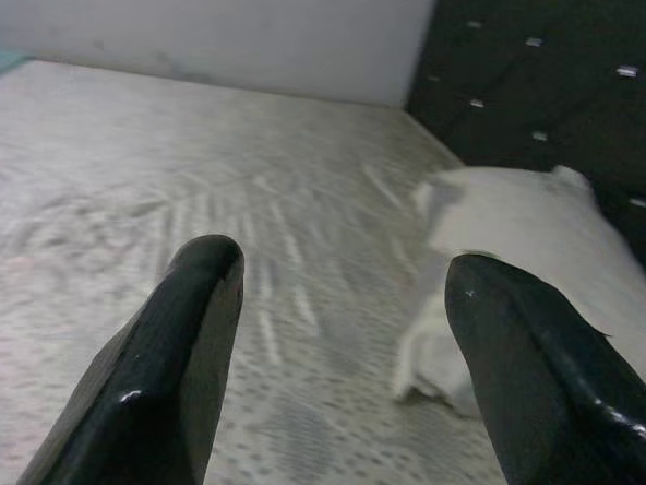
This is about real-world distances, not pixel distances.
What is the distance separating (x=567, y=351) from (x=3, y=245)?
70.5 centimetres

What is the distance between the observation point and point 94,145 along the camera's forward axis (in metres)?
0.877

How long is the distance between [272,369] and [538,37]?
92.6cm

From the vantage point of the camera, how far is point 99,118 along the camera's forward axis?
0.983 metres

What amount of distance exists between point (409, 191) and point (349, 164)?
6.24 inches

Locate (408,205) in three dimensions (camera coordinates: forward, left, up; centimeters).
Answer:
(94.2, -18.0, 7.7)

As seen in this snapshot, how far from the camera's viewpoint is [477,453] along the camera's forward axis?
1.582 ft

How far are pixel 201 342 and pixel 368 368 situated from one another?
50.2cm

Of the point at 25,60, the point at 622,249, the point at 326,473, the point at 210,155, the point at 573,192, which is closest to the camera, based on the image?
the point at 326,473

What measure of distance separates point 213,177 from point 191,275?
822mm

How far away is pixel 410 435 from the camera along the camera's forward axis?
0.482 meters

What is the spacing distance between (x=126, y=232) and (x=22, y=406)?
0.305 metres

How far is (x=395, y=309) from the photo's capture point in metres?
0.652

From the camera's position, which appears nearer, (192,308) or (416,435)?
(192,308)

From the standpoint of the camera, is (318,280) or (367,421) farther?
(318,280)

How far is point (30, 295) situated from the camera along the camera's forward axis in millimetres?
531

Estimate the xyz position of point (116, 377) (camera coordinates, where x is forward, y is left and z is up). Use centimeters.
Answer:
(6.0, 2.8, -1.8)

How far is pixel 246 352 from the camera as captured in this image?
0.528 metres

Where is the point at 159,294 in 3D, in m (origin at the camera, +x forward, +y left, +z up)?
(0.074, 0.027, -0.009)

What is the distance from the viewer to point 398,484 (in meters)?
0.434

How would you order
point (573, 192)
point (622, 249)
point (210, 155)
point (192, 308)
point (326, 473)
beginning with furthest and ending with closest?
point (210, 155) → point (573, 192) → point (622, 249) → point (326, 473) → point (192, 308)

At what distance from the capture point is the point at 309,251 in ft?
2.388

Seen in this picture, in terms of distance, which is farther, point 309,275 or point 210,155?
point 210,155
